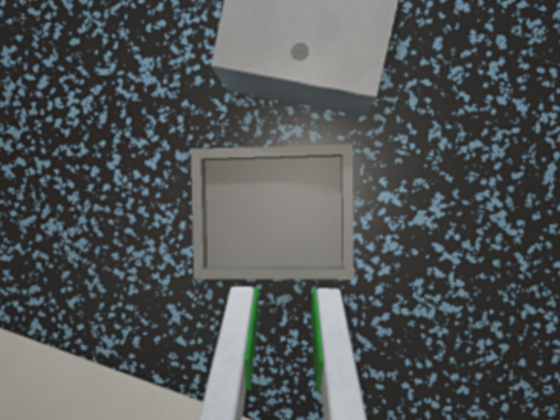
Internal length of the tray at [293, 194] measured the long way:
78 millimetres
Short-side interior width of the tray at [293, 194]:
62 millimetres
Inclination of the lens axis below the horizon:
84°
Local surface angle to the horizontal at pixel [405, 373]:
0°
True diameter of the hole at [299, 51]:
9 millimetres
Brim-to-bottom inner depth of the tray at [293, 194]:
8 millimetres
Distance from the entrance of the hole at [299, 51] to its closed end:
8 millimetres
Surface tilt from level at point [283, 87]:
90°
